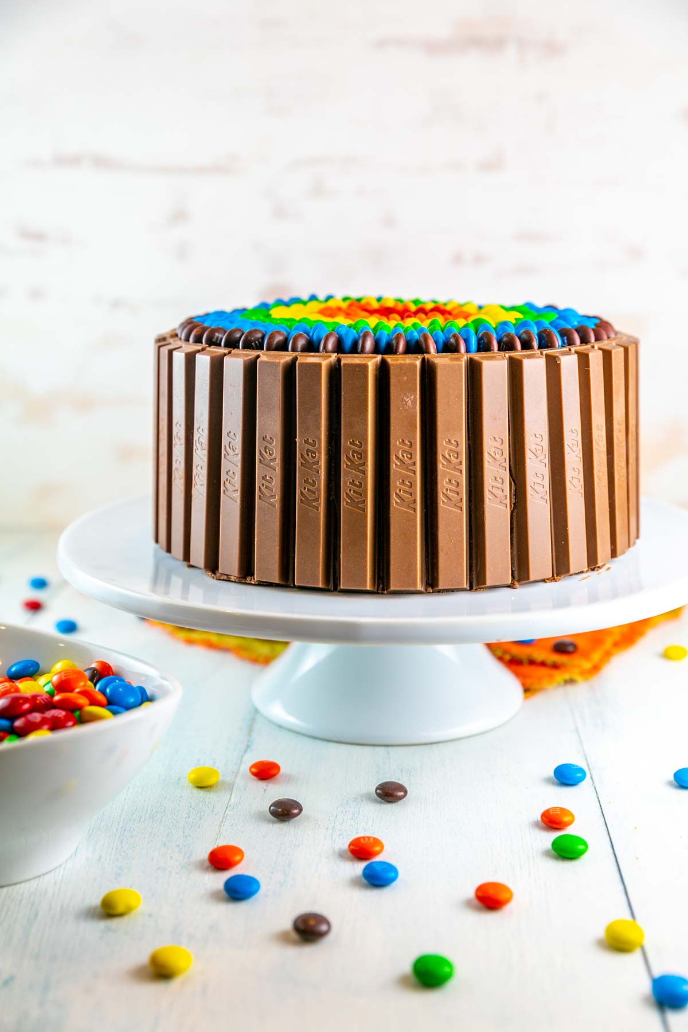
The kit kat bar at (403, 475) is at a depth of 61.3 centimetres.
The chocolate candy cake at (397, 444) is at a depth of 61.2 centimetres.
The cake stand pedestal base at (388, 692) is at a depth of 68.3 centimetres.
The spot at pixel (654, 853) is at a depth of 58.9 centimetres.
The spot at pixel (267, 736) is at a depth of 68.7 centimetres.
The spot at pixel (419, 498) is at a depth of 61.5 centimetres.
